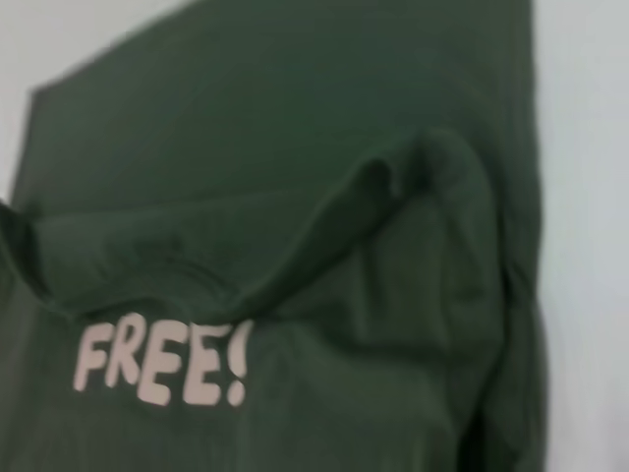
The surface at (21,282) nearer to the lens than the surface at (438,171)?
no

What depth would a depth sensor at the camera report for the surface at (525,175)? Tell me briefly.
Roughly 281 mm from the viewpoint.

Say which is more distant from the camera: the surface at (511,206) or the surface at (311,32). Answer in a sentence.
The surface at (311,32) is further.

What's the camera depth reading for the surface at (610,202)? Answer in a sentence.
I'd estimate 258 mm.

What's the depth of the surface at (256,373) in this frame? Answer in a sentence.
I'd estimate 336 mm.

Can you estimate how far the surface at (256,373) is from the surface at (21,282)? Tell me briefly.
Roughly 300 mm.

I need the actual distance from the surface at (610,202) to the surface at (511,206), not the on-screen one. Tell me briefly.
approx 41 mm

In three-dimensional space, how far apart are the surface at (311,32) and the surface at (438,171)? Tell me briefly.
165 mm or so.

